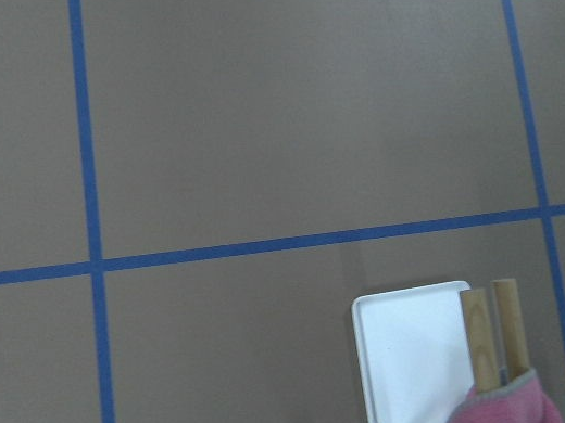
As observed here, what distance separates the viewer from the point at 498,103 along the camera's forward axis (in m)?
0.487

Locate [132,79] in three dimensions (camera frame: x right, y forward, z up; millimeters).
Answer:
(-128, 430, 112)

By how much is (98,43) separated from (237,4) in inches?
4.99

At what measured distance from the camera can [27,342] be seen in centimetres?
38.2

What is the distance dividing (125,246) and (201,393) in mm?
133

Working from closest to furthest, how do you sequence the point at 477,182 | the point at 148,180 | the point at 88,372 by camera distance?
the point at 88,372, the point at 148,180, the point at 477,182

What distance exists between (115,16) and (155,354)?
11.35 inches

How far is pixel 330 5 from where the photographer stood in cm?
47.4

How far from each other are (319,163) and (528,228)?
203 millimetres

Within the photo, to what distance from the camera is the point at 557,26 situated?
0.512 metres

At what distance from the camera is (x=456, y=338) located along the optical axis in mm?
441

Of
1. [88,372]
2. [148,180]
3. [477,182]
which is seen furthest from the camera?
[477,182]

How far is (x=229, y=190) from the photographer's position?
0.429 meters

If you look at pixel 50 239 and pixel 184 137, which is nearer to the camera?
pixel 50 239

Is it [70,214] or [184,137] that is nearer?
[70,214]

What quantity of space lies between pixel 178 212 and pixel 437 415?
27.8cm

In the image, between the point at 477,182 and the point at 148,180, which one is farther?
the point at 477,182

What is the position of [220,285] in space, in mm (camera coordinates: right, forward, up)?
(-52, 415, -62)

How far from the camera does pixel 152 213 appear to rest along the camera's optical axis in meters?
0.415

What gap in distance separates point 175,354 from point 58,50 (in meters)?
0.272

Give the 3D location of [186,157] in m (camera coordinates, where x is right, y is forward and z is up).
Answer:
(-0.081, 0.427, 0.045)

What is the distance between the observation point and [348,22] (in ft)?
1.555

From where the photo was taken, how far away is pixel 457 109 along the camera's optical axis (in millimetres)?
479
